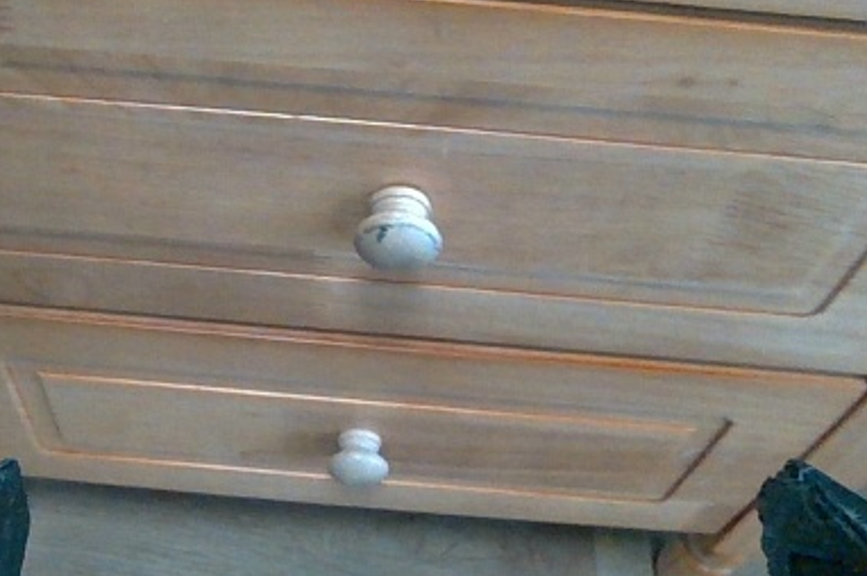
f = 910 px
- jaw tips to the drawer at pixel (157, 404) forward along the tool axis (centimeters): 23
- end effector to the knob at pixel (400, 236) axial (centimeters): 15
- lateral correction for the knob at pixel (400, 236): right
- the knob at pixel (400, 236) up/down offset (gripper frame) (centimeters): 5 down
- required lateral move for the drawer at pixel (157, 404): left
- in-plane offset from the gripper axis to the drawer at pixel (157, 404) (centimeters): 7 left and 17 down
